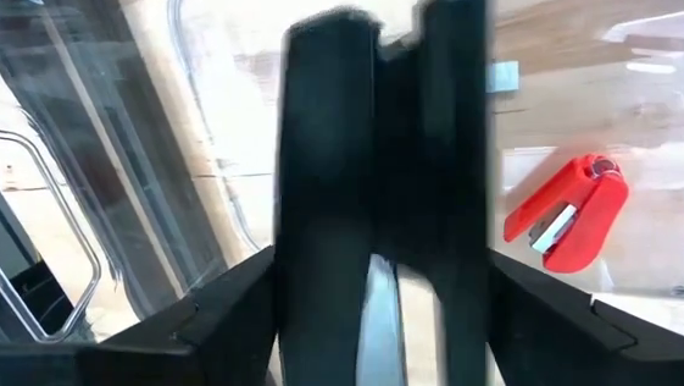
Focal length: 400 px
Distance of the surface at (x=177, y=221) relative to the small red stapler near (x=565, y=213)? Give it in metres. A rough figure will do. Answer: The distance is about 0.18 metres.
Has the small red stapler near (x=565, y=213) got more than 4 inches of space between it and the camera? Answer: yep
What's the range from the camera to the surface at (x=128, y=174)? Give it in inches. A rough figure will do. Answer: 8 inches from the camera.
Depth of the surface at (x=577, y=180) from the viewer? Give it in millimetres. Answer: Close to 126 millimetres.
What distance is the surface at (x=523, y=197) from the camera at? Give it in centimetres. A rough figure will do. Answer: It's 15 centimetres away.
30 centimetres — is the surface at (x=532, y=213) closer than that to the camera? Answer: yep
